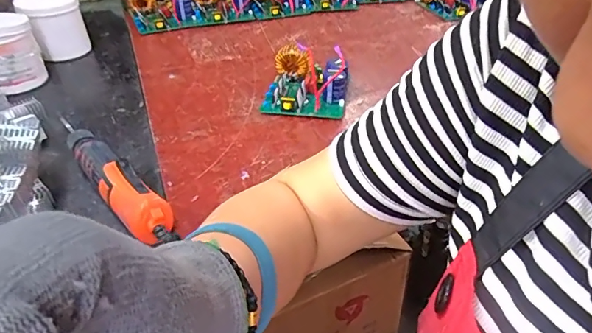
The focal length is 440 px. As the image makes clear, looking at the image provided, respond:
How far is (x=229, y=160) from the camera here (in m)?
0.560

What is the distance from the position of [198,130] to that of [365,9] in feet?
2.028

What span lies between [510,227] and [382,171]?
0.096 m

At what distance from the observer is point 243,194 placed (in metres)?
0.325

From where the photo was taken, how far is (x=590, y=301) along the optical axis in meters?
0.187

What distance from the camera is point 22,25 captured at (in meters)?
0.724

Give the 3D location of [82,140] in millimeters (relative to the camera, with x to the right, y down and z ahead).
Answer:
(-260, -32, 559)

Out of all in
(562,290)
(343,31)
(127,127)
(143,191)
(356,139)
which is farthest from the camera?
(343,31)

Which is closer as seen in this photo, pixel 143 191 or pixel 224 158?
pixel 143 191

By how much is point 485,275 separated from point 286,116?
0.449 m

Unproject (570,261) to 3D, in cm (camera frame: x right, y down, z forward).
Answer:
(12.7, 4.4, 19.4)

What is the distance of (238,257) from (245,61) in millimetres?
635

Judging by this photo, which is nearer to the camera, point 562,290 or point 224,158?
point 562,290

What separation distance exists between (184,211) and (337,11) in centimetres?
70.6

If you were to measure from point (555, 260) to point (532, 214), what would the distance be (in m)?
0.023

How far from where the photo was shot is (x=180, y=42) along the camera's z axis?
0.899 meters

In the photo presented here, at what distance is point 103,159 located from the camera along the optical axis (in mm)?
524

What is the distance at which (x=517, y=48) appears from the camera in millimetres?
221

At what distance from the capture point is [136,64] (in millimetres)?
801

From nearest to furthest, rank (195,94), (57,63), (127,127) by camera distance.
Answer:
(127,127), (195,94), (57,63)

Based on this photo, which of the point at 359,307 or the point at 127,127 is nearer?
the point at 127,127

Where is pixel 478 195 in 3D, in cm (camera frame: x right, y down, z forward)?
(10.7, 1.7, 24.8)

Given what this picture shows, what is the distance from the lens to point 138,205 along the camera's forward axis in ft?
1.443
